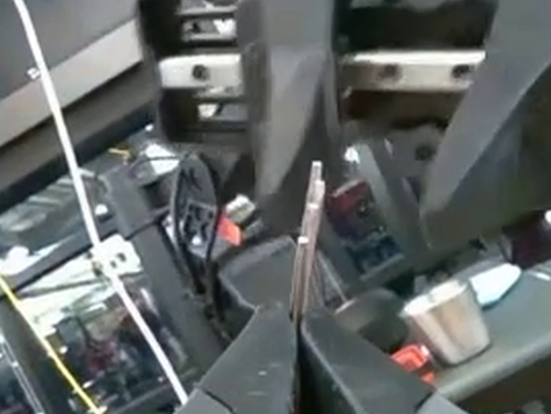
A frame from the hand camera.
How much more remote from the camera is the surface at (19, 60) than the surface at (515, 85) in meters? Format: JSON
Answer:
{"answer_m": 2.921}
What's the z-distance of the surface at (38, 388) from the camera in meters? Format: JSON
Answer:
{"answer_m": 3.120}
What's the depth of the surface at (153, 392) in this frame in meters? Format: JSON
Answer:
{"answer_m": 3.227}
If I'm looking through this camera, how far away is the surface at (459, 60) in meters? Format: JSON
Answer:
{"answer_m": 0.179}
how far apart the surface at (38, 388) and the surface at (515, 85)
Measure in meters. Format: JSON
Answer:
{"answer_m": 3.334}
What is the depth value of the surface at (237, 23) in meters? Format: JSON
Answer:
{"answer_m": 0.185}
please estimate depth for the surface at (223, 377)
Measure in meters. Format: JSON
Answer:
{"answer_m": 0.078}
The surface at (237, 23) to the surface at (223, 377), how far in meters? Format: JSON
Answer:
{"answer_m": 0.129}
